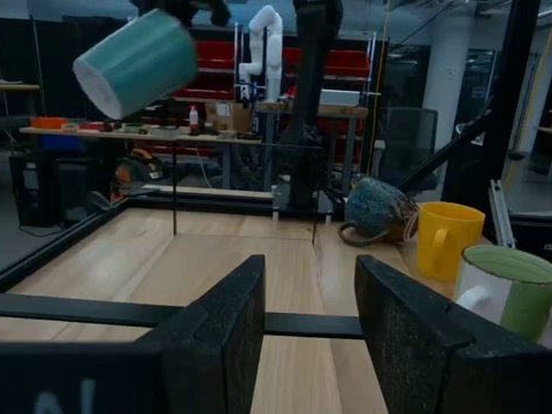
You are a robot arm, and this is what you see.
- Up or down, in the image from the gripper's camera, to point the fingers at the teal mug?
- Up, as the camera sees it.
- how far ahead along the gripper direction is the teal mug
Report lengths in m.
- Roughly 0.369 m.
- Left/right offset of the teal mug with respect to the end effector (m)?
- About 0.183 m left, I think.
